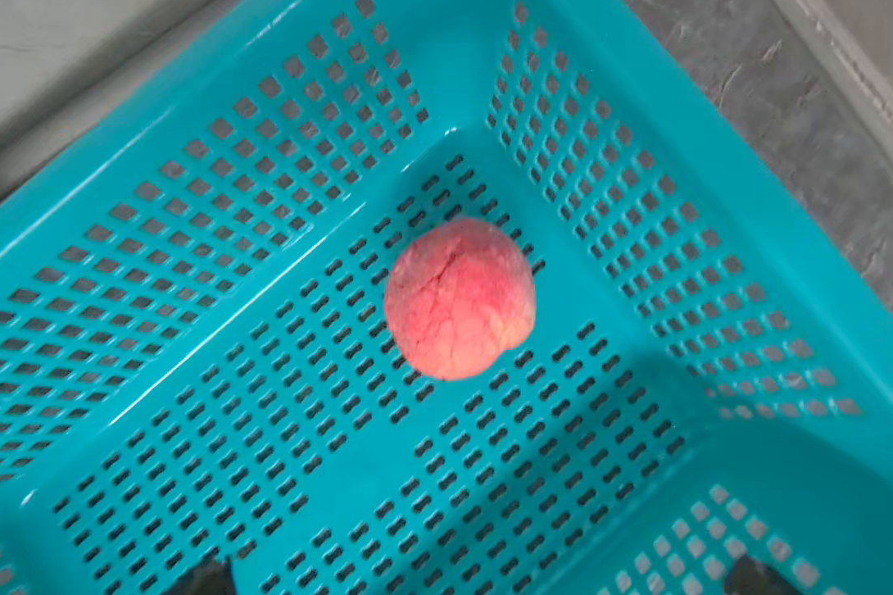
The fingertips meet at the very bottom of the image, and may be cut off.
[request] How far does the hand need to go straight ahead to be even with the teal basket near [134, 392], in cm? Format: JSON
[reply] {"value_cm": 14.1}
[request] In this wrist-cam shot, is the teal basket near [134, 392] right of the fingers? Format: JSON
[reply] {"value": false}
